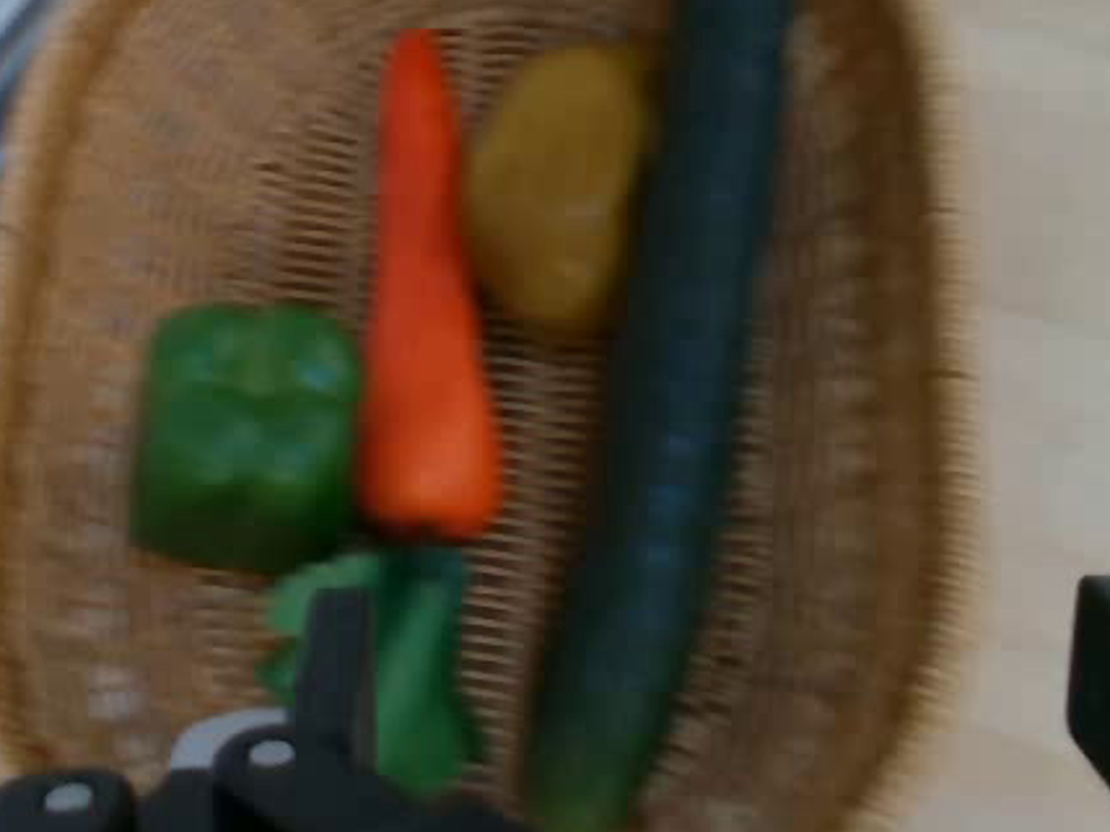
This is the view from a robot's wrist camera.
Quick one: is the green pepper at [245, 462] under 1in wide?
No
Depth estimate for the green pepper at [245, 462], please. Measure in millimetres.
Depth: 397mm.
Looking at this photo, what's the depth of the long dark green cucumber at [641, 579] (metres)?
That's 0.403m.
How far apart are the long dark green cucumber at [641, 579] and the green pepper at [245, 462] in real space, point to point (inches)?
They're about 4.2in apart.
